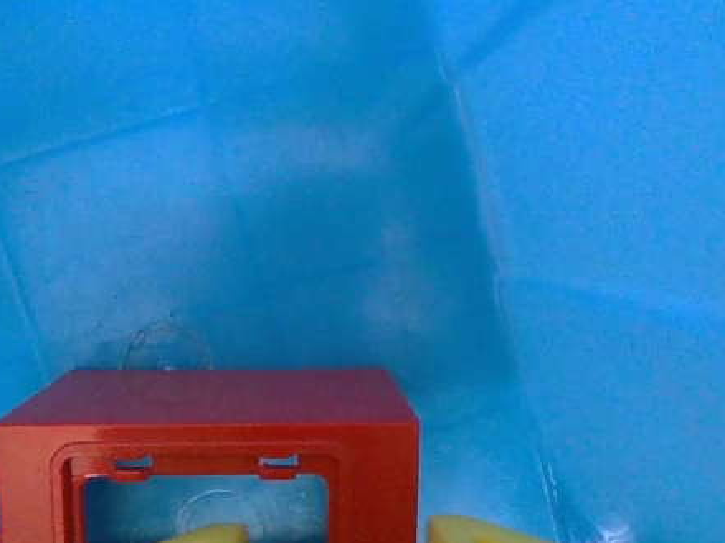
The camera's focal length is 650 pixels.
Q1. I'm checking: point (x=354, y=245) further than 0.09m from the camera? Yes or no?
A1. yes

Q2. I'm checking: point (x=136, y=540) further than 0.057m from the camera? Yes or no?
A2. yes

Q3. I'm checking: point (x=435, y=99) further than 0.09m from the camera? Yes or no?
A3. yes

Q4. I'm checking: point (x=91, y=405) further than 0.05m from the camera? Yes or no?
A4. yes

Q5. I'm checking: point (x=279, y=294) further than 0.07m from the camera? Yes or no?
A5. yes

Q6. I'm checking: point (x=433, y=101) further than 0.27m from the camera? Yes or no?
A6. no

